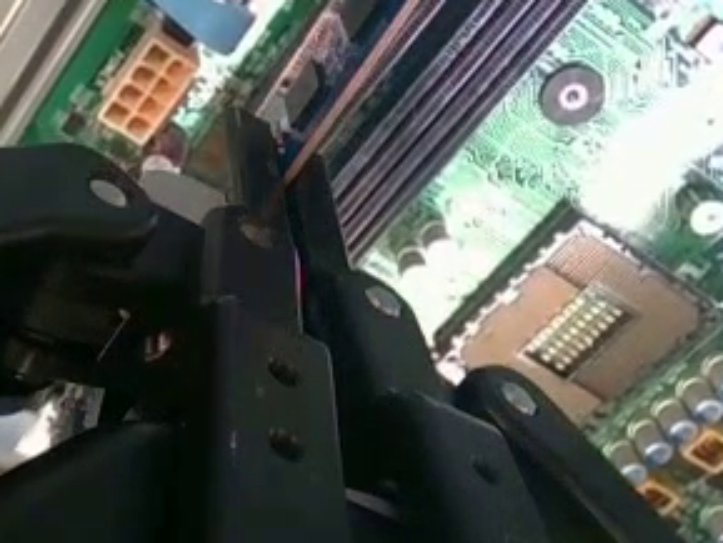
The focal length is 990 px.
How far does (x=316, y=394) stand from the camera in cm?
9.3

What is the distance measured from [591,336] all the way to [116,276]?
0.445 feet

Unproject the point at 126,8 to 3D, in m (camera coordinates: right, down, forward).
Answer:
(-0.041, -0.046, 0.168)

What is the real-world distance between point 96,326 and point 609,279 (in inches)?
5.05

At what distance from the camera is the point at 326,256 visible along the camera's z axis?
13.1cm

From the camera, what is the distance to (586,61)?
184 millimetres

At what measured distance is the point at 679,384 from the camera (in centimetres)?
22.8

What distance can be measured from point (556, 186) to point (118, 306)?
113 mm

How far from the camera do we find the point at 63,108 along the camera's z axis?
177 millimetres

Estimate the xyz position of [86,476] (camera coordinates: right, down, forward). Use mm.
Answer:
(-22, 16, 78)

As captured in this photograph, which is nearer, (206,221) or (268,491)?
(268,491)

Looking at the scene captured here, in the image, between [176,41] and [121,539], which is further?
[176,41]

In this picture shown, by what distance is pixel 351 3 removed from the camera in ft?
0.539

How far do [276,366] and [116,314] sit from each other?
24mm

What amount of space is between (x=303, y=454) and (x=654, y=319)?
0.481ft

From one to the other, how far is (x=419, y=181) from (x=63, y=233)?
3.88 inches

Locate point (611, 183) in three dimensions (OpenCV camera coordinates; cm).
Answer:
(4.8, -1.7, 19.9)

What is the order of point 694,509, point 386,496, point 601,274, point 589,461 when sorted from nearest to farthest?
point 386,496, point 589,461, point 601,274, point 694,509

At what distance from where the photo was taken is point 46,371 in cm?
10.5

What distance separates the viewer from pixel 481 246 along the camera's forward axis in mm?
203

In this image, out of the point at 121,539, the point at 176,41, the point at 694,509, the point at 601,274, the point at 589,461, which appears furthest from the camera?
the point at 694,509

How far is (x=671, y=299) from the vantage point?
0.213 m

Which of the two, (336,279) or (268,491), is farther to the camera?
(336,279)
